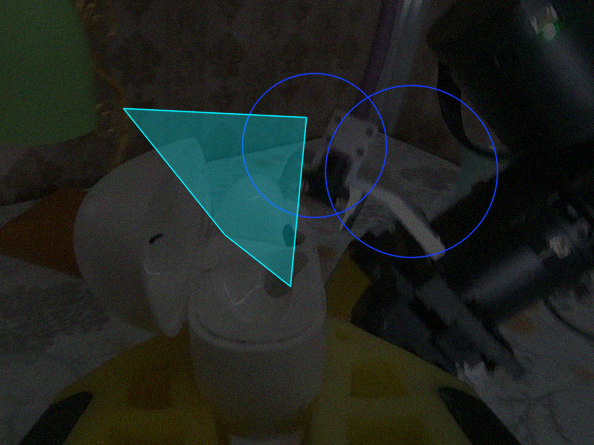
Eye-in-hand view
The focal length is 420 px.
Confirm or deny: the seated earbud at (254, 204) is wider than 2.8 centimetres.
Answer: No.
